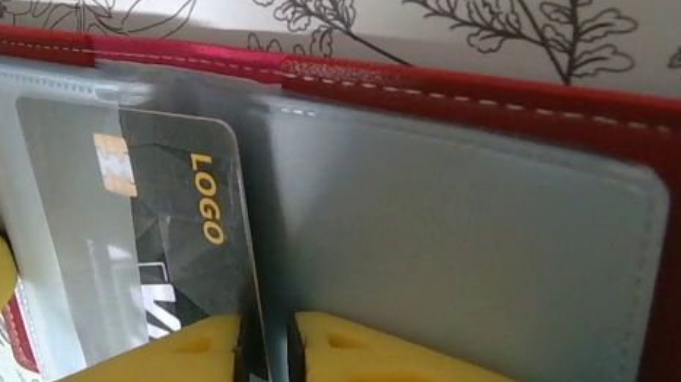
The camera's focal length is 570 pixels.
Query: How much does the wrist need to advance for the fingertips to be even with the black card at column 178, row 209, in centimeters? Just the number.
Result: 1.0
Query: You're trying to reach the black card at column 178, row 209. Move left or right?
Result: left
